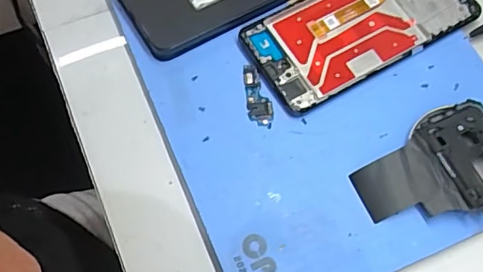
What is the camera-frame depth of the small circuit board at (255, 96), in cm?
33.3
